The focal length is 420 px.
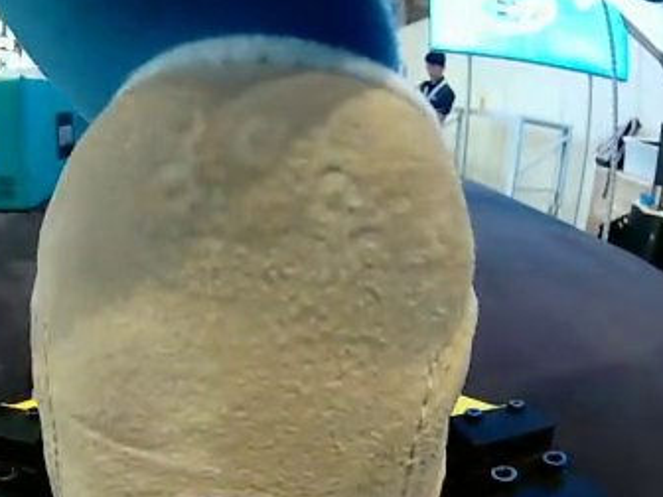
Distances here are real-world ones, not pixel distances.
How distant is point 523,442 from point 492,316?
185 millimetres

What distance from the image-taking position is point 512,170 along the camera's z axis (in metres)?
3.209

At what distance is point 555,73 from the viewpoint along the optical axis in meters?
2.862

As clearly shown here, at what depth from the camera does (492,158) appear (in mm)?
3530

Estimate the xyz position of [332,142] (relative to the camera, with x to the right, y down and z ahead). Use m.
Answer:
(0.000, -0.013, 0.049)

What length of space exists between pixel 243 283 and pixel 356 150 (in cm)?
2.1

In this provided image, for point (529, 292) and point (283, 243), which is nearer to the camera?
point (283, 243)

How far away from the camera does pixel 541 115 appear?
305.4 cm

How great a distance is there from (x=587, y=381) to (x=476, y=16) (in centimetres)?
196.1

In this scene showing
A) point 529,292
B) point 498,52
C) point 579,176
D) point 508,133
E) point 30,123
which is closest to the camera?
point 529,292

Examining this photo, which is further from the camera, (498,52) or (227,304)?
(498,52)

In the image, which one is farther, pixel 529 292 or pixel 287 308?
pixel 529 292

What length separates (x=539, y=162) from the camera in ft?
10.395

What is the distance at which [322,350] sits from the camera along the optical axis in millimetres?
47

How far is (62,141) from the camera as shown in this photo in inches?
16.00

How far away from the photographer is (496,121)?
10.885 feet

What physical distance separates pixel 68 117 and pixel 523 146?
3525 mm

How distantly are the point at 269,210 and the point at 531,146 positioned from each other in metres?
3.690

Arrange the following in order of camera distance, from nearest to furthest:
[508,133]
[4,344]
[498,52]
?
[4,344] < [498,52] < [508,133]

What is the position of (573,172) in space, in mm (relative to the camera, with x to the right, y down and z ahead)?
(2006, -571, 2970)

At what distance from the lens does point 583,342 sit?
0.719 feet

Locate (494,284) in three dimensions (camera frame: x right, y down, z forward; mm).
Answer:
(121, 28, 293)

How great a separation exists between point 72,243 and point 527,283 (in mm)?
315
